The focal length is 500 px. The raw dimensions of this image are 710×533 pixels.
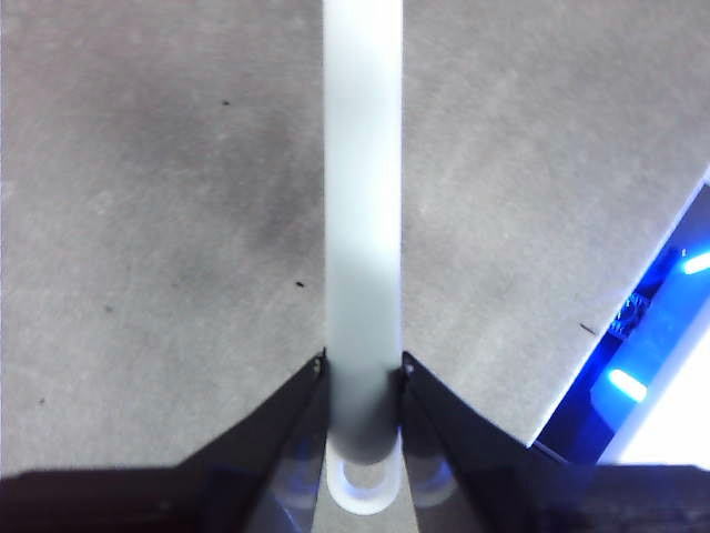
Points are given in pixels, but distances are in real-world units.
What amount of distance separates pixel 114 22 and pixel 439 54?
211 millimetres

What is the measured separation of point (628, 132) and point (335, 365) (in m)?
0.227

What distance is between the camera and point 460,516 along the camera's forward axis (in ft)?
0.257

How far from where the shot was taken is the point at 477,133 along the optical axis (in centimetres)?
27.7

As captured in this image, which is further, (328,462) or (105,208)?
(105,208)

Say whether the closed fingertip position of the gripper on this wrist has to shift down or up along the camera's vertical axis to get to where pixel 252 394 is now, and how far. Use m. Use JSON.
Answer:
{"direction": "down", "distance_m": 0.047}

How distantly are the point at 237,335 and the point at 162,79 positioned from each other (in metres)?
0.167

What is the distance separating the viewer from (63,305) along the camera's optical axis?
31.9 centimetres

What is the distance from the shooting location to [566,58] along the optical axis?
27.2cm

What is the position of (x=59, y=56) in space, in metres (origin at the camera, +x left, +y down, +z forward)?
(0.200, -0.139, 0.333)

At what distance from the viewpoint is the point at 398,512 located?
0.271 metres

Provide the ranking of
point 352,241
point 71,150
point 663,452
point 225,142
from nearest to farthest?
1. point 352,241
2. point 663,452
3. point 225,142
4. point 71,150

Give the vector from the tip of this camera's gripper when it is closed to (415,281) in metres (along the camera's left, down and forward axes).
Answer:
(-0.029, -0.019, 0.145)

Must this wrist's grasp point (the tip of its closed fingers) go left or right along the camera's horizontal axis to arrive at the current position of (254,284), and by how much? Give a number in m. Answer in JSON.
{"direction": "left", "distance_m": 0.064}

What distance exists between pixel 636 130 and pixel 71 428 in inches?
14.45

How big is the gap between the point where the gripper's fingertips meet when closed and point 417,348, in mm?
147

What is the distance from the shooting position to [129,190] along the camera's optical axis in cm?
31.6

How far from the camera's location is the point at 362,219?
0.356 feet

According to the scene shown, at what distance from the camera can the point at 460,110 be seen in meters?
0.280

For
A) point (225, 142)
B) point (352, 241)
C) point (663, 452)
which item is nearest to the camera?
point (352, 241)

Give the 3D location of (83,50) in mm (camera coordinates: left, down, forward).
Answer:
(182, -141, 329)

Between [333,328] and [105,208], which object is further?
[105,208]

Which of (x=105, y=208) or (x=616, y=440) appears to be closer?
(x=616, y=440)

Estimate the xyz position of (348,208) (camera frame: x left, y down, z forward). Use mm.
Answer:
(3, -13, 108)

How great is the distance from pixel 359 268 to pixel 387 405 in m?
0.033

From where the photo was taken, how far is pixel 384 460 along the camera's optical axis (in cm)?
12.0

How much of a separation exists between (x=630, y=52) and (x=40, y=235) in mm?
365
